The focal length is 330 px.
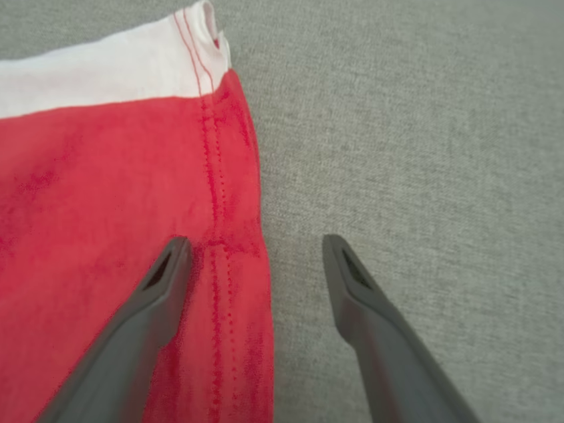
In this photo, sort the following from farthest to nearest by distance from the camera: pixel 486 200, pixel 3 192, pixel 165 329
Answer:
pixel 486 200 > pixel 3 192 > pixel 165 329

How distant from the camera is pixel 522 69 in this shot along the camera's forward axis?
0.164 metres

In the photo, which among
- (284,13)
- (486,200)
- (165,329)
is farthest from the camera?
(284,13)

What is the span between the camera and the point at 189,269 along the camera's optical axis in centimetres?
10.0

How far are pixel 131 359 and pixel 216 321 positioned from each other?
3.7cm

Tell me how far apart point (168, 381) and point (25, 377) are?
4.1 cm

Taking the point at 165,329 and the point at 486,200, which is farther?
the point at 486,200

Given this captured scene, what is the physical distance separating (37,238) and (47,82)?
6.3 centimetres

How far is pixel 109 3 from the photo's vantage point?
15.0cm

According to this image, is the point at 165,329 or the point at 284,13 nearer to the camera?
the point at 165,329

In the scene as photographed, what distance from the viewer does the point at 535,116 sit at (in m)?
0.153

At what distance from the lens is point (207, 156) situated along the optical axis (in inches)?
4.67

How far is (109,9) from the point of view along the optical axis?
5.85 inches

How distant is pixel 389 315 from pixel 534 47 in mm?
174

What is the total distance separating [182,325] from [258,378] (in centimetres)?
2.8

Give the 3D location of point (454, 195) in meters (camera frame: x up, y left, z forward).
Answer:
(0.006, -0.065, 0.132)

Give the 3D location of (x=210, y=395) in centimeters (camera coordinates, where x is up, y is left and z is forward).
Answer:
(-5.3, 2.0, 9.2)

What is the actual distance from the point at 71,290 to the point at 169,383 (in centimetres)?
4.2

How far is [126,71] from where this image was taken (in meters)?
0.125

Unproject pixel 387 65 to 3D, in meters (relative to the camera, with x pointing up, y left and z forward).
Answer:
(0.065, -0.047, 0.154)

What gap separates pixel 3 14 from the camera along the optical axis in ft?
0.459

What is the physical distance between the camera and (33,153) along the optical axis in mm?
107

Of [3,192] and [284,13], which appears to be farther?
[284,13]
